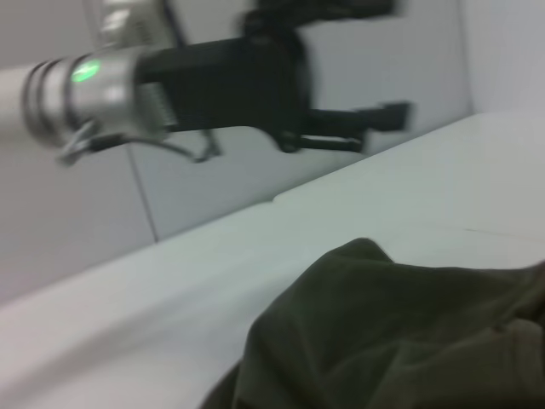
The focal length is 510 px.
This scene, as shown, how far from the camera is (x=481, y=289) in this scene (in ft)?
1.357

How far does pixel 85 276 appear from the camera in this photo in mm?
775

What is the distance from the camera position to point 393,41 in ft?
3.516

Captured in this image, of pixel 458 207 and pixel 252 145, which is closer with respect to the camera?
pixel 458 207

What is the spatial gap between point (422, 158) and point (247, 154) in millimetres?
319

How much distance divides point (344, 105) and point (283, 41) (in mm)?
704

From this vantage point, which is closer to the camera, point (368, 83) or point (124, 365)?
point (124, 365)

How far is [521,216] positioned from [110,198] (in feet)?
1.846

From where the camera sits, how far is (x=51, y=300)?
0.723m

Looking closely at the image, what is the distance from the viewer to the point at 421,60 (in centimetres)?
112.1

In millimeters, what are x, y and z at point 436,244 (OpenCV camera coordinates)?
(168, 40, 546)

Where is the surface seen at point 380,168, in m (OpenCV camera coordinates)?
(0.189, -0.070, 0.950)

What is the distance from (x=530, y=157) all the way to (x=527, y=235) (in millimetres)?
299

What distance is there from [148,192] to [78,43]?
0.237m

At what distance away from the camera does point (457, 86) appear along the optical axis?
46.82 inches

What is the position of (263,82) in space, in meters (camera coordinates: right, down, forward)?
(-0.009, -0.084, 0.348)

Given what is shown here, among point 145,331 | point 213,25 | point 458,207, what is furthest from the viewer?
point 213,25

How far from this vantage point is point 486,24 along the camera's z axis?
1100 mm

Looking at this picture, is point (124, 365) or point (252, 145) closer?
point (124, 365)

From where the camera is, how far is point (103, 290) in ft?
2.323

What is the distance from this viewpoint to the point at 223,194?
2.925 feet

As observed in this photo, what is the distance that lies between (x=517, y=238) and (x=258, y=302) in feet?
0.865

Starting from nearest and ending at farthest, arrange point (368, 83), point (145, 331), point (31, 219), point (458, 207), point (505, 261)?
point (505, 261) → point (145, 331) → point (458, 207) → point (31, 219) → point (368, 83)
